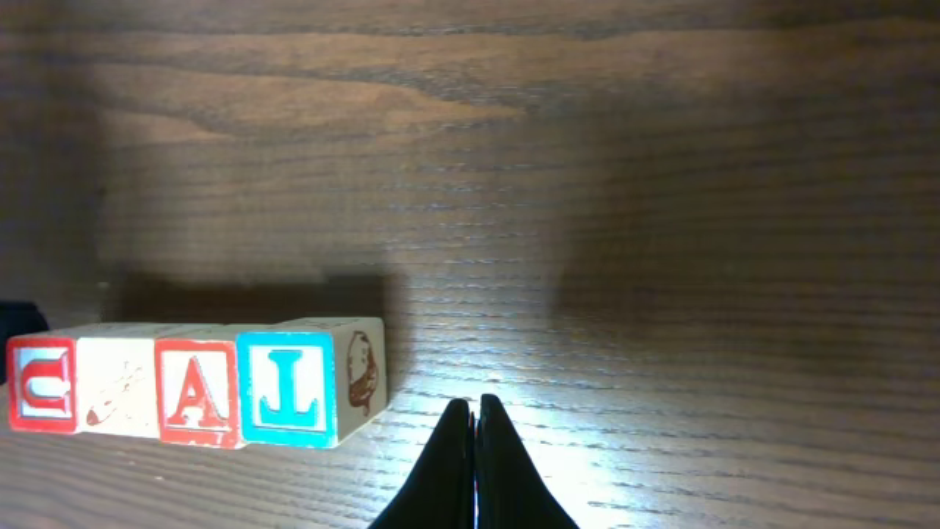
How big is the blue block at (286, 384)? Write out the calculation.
Real span ~ 2.9 cm
Opposite edges: (284, 332), (290, 444)
Apparent span = sqrt((290 - 284)**2 + (444 - 332)**2) = 112 px
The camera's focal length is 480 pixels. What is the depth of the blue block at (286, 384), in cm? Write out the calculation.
Distance = focal length * real span / apparent span = 480 * 2.9 / 112 = 12.4 cm
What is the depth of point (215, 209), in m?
0.166
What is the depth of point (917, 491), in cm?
11.2
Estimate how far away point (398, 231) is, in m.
0.147
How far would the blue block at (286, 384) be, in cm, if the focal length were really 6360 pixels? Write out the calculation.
Distance = focal length * real span / apparent span = 6360 * 2.9 / 112 = 164.7 cm
